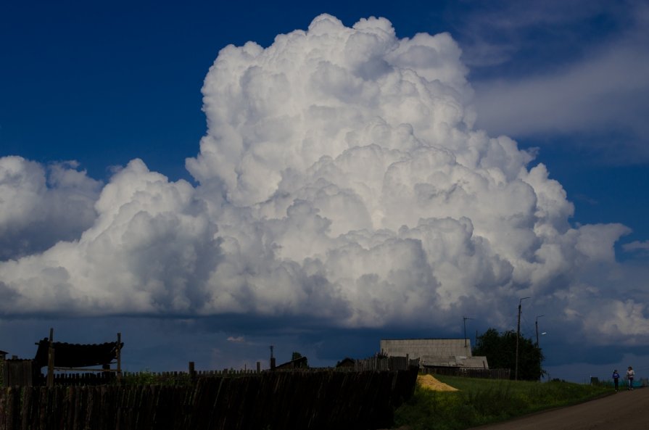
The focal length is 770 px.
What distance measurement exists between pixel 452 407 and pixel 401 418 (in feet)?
9.42

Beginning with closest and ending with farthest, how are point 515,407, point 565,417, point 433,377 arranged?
1. point 565,417
2. point 515,407
3. point 433,377

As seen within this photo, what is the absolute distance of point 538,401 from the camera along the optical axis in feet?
124

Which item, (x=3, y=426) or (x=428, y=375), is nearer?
(x=3, y=426)

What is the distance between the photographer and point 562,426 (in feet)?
78.7

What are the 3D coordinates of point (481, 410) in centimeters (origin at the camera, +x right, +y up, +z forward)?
(633, -788, 3112)

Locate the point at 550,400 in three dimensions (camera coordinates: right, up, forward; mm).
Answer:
(11358, -9350, 38969)

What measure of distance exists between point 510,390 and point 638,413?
16830mm

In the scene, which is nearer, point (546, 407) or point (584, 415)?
point (584, 415)

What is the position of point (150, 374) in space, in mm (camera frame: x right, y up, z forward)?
(-4797, -4398, 21328)

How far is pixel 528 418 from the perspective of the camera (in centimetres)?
2994

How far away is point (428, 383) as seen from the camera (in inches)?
1866

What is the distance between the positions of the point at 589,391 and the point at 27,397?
40.1 metres

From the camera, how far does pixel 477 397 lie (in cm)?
3269

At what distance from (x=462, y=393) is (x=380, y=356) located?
574 centimetres

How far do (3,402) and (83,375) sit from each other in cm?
1209

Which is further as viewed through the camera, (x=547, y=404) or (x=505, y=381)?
(x=505, y=381)

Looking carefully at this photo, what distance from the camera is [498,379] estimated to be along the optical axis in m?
70.7

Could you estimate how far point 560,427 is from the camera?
926 inches

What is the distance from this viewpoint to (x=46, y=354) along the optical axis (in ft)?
80.7

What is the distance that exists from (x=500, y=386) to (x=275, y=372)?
2323 cm

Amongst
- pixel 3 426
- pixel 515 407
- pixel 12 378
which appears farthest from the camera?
pixel 515 407

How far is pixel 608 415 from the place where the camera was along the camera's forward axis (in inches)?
1055
